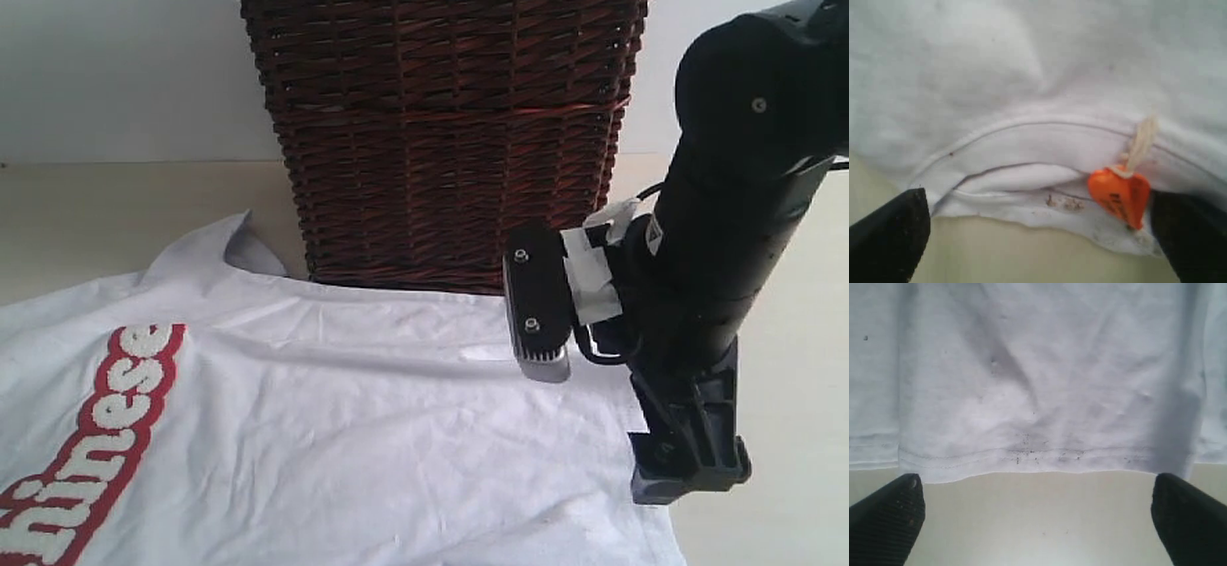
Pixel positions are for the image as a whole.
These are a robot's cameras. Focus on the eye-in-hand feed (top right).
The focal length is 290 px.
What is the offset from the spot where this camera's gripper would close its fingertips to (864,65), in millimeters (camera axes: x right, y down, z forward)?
(-79, -60, 12)

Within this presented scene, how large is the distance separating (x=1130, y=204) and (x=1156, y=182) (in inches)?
0.50

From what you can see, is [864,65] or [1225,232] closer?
[1225,232]

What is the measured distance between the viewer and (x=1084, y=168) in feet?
0.349

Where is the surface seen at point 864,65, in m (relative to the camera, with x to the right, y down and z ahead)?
(-0.078, -0.028, 0.132)

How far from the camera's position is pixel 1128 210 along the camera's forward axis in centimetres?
10.1

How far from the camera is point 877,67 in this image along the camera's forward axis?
131mm

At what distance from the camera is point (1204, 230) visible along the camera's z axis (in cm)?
8.7

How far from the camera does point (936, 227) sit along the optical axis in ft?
0.533

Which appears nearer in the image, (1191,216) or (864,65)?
(1191,216)

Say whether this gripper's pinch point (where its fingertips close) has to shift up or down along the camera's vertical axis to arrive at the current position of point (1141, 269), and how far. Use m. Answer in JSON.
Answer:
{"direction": "down", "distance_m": 0.032}

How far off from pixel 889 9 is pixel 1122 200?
11.4 cm

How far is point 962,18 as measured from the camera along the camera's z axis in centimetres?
10.9

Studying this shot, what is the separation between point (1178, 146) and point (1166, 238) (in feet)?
0.124

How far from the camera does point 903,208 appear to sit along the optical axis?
0.326 feet

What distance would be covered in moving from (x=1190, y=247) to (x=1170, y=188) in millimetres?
20

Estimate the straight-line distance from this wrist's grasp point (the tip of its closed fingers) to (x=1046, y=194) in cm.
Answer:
0.5

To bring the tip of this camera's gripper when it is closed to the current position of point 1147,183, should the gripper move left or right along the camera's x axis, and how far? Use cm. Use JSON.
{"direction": "right", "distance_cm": 3.6}

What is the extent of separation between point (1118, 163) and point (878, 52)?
11.0 cm

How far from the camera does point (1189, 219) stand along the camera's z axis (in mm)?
94

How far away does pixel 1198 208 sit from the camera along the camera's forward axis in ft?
0.303

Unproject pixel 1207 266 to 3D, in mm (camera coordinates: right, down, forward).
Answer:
(50, 40, 86)

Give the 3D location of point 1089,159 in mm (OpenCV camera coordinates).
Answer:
(19, 11, 106)
